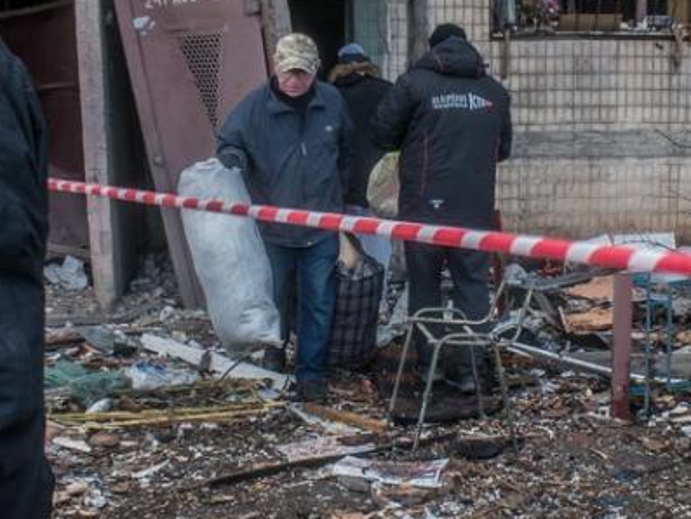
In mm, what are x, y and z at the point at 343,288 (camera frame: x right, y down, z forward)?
(-21, 144, 4506)

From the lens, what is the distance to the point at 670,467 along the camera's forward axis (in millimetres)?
3755

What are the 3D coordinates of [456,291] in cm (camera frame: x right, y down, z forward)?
(58, 16, 459)

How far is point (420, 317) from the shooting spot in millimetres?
4029

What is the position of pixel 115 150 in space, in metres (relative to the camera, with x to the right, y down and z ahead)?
(-1.77, -0.84, 6.15)

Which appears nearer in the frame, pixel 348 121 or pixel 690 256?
pixel 690 256

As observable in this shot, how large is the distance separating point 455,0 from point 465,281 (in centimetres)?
355

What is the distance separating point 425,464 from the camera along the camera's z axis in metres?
3.69

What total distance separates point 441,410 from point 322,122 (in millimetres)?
1602

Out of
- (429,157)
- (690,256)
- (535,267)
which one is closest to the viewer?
(690,256)

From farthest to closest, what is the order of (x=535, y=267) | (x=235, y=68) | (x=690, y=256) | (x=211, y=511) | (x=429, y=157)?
(x=535, y=267)
(x=235, y=68)
(x=429, y=157)
(x=211, y=511)
(x=690, y=256)

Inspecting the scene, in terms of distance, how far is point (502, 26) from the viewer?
7267mm

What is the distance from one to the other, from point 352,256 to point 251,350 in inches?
30.4

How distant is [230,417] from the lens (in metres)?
4.13

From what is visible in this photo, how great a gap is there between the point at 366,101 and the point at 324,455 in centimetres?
295

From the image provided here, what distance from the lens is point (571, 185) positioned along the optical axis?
7.62 meters

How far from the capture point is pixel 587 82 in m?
7.49

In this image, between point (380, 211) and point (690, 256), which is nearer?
point (690, 256)

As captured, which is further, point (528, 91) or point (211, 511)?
point (528, 91)

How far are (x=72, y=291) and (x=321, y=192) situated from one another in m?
2.85

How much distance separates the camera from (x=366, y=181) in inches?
245

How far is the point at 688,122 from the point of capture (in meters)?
7.72

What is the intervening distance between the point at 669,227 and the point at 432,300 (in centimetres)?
406
